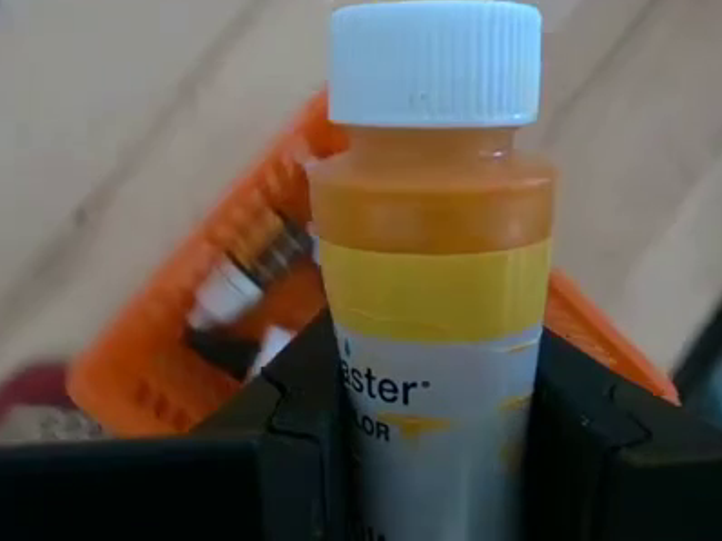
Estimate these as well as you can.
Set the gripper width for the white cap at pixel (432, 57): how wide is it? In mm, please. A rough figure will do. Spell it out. fourteen millimetres
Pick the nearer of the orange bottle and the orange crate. the orange bottle
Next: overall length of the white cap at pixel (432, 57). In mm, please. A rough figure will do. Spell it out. twenty-five millimetres
